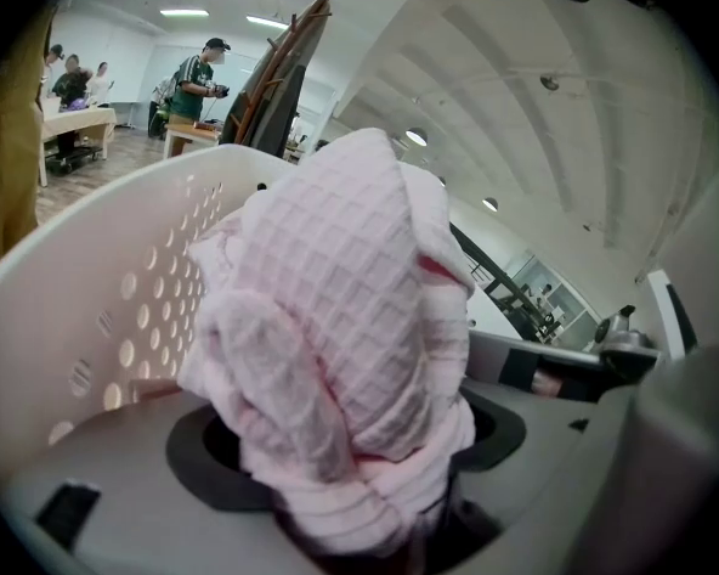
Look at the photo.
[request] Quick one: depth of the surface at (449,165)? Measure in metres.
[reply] about 5.166 m
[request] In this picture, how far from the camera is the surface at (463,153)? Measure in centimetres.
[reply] about 435.9 cm
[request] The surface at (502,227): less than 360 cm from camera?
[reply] nope
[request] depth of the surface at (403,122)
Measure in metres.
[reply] about 4.298 m
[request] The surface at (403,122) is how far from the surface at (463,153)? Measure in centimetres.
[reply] about 201.5 cm
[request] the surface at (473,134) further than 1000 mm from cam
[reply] yep
